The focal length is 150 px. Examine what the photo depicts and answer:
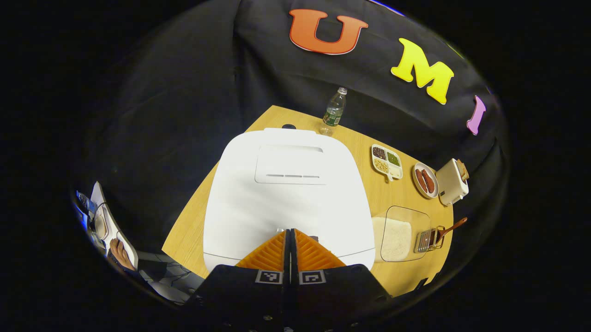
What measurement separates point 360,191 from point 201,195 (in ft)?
1.166

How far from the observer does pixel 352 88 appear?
47.2cm

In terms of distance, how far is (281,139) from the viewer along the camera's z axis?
238 mm

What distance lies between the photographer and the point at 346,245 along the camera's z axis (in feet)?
0.473

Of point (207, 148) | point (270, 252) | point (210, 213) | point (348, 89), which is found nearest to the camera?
point (270, 252)

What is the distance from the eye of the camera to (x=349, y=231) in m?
0.156

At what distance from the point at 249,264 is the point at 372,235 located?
155mm

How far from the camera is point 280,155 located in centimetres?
21.7

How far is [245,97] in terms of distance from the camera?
62.2 cm

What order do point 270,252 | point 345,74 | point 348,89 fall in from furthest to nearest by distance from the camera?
point 348,89, point 345,74, point 270,252

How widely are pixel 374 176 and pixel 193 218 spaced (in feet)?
1.757

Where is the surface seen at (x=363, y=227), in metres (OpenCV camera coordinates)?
(0.088, 0.087, 0.161)

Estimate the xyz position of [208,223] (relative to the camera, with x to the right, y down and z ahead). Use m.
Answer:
(-0.102, 0.075, 0.141)

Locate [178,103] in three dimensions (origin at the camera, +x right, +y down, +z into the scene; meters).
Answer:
(-0.459, -0.288, 0.388)

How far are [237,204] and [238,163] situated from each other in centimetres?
6.9

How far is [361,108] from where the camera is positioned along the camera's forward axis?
53.2 cm

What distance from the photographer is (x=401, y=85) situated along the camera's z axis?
378mm

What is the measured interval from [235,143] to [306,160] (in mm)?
119

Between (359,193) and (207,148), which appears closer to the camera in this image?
(359,193)

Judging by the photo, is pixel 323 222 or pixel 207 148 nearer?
pixel 323 222

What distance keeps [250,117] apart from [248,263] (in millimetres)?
776

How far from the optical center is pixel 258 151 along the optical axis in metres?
0.217

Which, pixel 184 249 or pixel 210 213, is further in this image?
pixel 184 249
